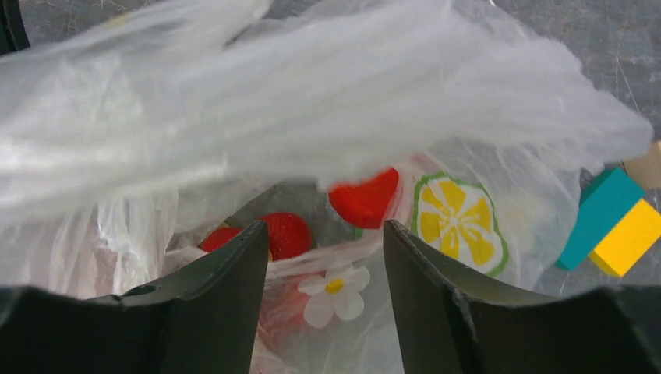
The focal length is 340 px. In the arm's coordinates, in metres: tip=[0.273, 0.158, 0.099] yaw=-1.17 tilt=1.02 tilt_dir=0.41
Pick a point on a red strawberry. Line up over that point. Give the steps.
Red strawberry: at (358, 200)
Spot straight below the gripper: (328, 229)
Offset right in the picture ≈ 0.019 m
Offset up in the picture ≈ 0.018 m
Picture right, in the arm's axes = (cos(yaw), sin(yaw)) = (cos(-1.17), sin(-1.17)) = (0.390, -0.921)
Picture up, in the arm's axes = (-sin(yaw), cos(yaw)) = (0.921, 0.390)
Move = offset right × picture right + offset up × picture up = 0.019 × (0.390, -0.921) + 0.018 × (0.921, 0.390) = (0.024, -0.010) m
Goal = tip + move = (0.273, 0.158) + (0.024, -0.010) = (0.297, 0.148) m
Length of the move = √(0.024² + (-0.010)²) = 0.026 m
Already lined up (within 0.02 m)? 0.026 ≥ 0.02, so no
